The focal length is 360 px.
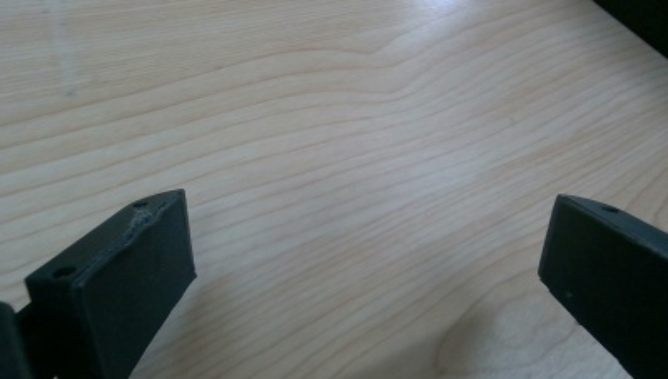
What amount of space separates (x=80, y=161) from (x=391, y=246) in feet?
0.35

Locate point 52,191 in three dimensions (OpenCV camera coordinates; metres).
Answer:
(-0.089, 0.001, 0.113)

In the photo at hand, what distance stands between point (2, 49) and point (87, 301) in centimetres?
14.6

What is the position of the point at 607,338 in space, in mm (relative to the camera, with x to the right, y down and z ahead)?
(56, 31, 74)

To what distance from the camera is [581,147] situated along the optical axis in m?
0.14

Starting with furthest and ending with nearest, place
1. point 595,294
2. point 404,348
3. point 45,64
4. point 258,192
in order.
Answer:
point 45,64
point 258,192
point 404,348
point 595,294

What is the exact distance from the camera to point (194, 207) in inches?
4.51

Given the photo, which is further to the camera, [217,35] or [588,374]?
[217,35]

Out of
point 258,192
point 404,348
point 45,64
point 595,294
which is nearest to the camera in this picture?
point 595,294

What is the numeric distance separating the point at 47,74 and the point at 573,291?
18.6 cm

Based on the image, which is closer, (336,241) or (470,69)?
(336,241)

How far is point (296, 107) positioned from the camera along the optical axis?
0.14 m

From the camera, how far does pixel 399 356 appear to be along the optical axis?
9.7cm

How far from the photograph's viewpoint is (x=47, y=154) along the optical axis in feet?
0.39

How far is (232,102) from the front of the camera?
0.14 meters

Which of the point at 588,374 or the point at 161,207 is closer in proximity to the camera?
the point at 161,207

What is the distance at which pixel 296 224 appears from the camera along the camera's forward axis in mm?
115

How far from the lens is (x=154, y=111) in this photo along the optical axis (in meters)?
0.13

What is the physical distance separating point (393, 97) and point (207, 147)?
0.07 meters

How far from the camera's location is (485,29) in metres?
0.18

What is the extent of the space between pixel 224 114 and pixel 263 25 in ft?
0.18

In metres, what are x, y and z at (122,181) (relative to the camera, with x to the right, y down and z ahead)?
(-0.069, -0.003, 0.117)

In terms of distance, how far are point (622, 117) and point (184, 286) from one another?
0.18m
